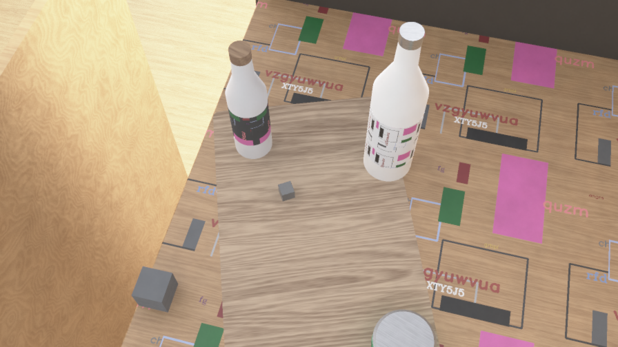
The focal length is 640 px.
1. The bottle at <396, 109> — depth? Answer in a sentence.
It's 842 millimetres away.
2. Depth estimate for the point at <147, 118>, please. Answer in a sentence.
The depth is 1584 millimetres.
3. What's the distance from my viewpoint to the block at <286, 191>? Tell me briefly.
About 975 millimetres from the camera.
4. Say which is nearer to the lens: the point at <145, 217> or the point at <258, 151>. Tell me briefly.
the point at <258, 151>
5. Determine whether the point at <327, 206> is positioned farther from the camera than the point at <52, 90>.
no
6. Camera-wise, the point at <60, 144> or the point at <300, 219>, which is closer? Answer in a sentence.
The point at <300, 219> is closest.
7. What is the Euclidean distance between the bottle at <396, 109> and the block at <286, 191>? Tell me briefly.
Around 229 millimetres.
